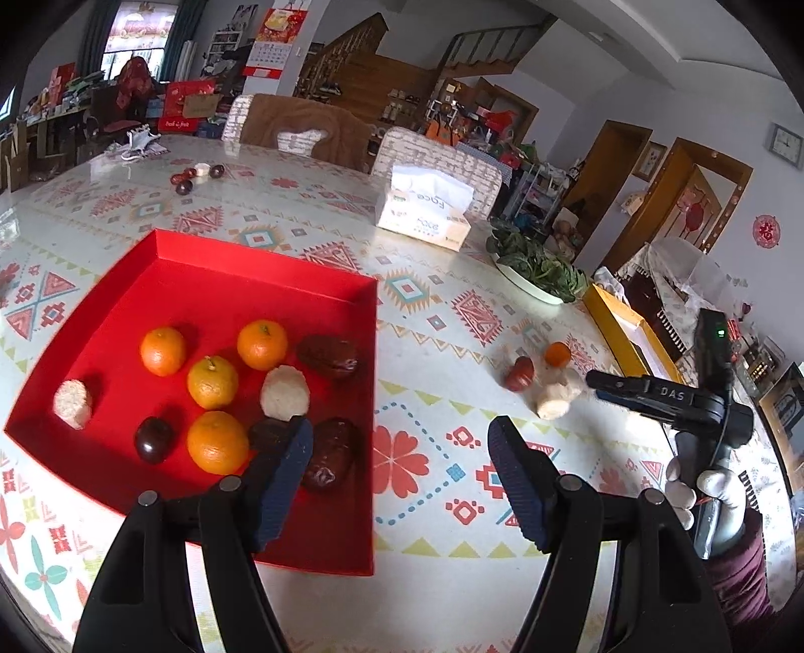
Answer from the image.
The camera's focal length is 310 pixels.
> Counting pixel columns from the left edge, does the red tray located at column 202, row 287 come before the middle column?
yes
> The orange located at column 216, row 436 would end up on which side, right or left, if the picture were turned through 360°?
left
